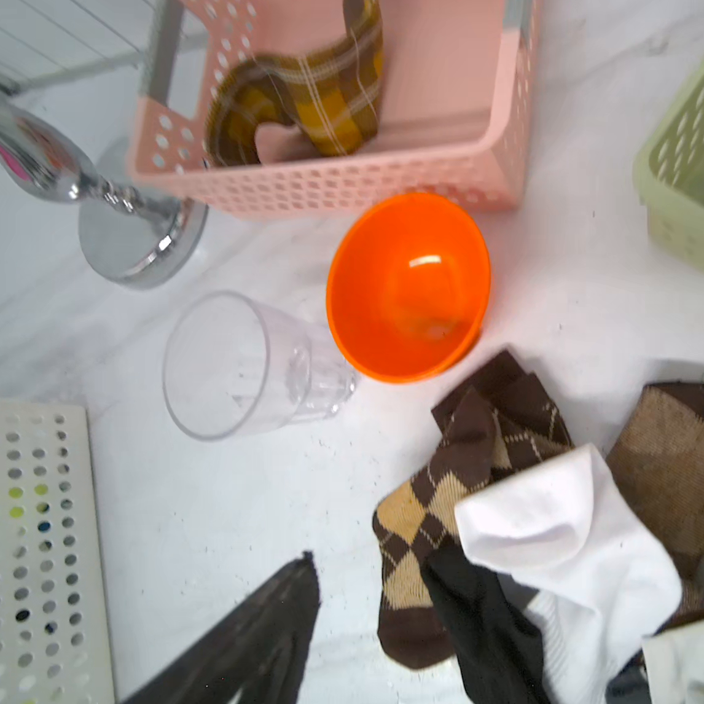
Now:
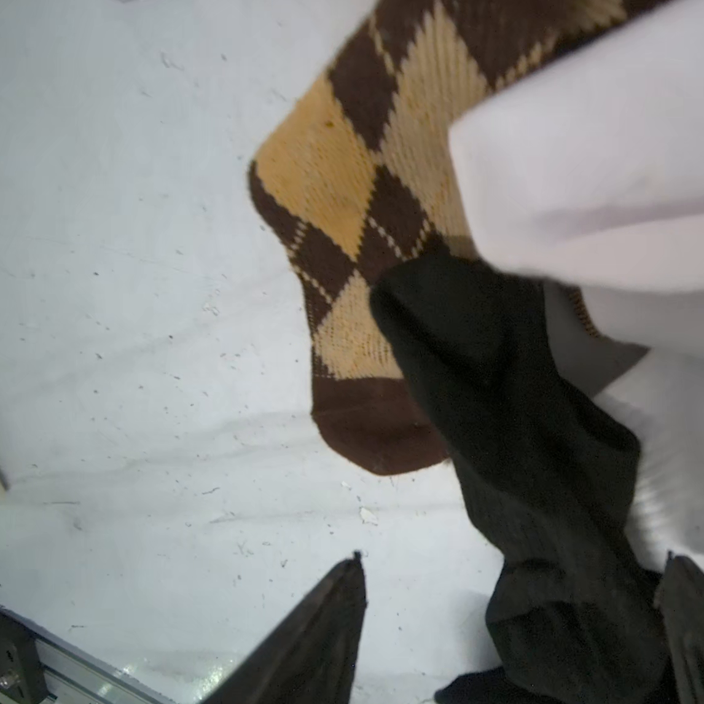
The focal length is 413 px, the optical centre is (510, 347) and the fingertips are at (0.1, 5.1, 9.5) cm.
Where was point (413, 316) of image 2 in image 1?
[438, 576]
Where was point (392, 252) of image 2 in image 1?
[429, 542]
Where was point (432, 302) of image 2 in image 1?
[447, 568]
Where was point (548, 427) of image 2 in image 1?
[501, 629]
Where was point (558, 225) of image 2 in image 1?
[492, 543]
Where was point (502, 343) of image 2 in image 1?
[478, 587]
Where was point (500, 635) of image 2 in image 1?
out of view
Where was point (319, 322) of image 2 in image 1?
[388, 576]
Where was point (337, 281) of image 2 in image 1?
[400, 555]
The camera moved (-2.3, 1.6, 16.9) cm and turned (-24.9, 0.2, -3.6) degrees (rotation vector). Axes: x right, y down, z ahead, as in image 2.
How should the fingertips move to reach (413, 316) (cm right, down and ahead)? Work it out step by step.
In image 1: (438, 576)
Lens distortion: small, but non-square pixels can throw off triangulation
Estimated depth ≈ 10.5 cm
Right of the camera = (x - centre x) · depth / focal length = (413 - 510) · 10.5 / 413 = -2.5 cm
Down from the camera = (y - centre y) · depth / focal length = (316 - 347) · 10.5 / 413 = -0.8 cm
Offset = (right, down, depth) - fingertips = (-2.5, -0.8, 10.5) - (0.1, 5.1, 9.5) = (-2.6, -5.9, 1.0) cm
Would the fingertips close on that exact spot? no
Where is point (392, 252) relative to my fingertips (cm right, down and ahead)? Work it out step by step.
In image 1: (429, 542)
Lens distortion: small, but non-square pixels can throw off triangulation
Estimated depth ≈ 11.7 cm
Right of the camera ≈ -3.3 cm
Down from the camera ≈ -2.5 cm
Offset = (right, down, depth) - fingertips = (-3.3, -2.5, 11.7) - (0.1, 5.1, 9.5) = (-3.4, -7.6, 2.2) cm
Would the fingertips close on that exact spot? no
